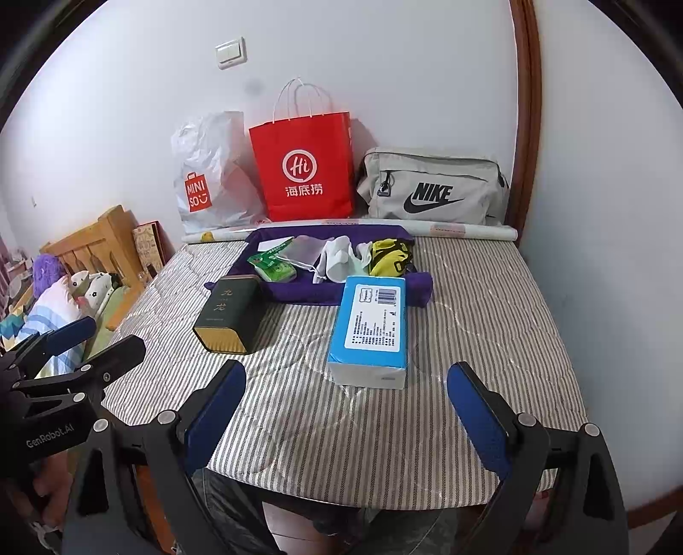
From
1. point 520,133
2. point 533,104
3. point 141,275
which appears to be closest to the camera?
point 533,104

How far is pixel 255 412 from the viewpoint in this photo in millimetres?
304

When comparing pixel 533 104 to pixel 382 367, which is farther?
pixel 533 104

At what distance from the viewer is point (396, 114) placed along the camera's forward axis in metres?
0.568

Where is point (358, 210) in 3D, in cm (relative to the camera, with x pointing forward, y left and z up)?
(68.7, -3.2, 21.6)

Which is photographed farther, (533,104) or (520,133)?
(520,133)

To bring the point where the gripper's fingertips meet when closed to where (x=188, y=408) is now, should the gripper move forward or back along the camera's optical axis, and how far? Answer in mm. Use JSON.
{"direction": "back", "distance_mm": 55}

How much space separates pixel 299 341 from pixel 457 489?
0.301 meters

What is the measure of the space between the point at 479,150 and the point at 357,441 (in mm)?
750

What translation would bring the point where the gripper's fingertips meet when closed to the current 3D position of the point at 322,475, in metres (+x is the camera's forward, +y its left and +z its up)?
(0.111, 0.029, -0.170)

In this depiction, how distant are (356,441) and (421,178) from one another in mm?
537

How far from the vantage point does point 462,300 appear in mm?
425

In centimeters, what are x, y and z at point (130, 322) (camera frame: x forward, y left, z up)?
(44.1, 48.7, -7.3)

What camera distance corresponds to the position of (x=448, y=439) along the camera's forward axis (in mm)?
258

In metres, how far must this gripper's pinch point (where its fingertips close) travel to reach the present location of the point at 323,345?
0.259

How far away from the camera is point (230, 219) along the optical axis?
0.628m

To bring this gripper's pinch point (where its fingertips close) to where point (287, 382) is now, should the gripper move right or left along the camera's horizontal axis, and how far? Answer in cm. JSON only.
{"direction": "left", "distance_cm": 8.2}

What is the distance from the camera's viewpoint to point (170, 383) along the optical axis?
0.334 metres

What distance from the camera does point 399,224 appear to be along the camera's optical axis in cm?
56.7

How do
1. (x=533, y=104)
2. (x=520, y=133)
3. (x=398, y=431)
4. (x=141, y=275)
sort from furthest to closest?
(x=141, y=275), (x=520, y=133), (x=533, y=104), (x=398, y=431)

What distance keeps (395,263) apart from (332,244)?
0.111 metres

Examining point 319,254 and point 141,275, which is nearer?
point 319,254

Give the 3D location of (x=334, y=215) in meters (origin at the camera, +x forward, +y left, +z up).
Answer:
(0.657, 0.032, 0.193)

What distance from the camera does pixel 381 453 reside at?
25.6 cm

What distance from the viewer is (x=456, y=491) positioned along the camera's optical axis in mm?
208

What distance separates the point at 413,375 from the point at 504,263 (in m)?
0.351

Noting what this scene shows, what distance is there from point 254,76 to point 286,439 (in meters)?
0.815
